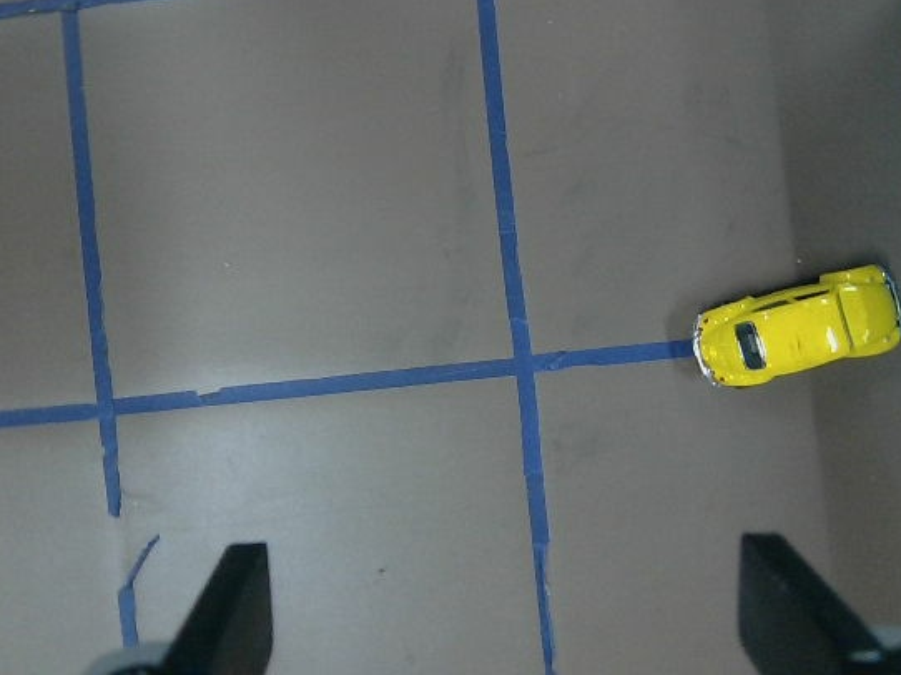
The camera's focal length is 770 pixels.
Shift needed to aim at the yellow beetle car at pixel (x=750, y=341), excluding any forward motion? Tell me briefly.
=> Roughly 14.9 cm right and 0.1 cm up.
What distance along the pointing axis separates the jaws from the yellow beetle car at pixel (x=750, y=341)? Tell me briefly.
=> Estimated 24.6 cm.
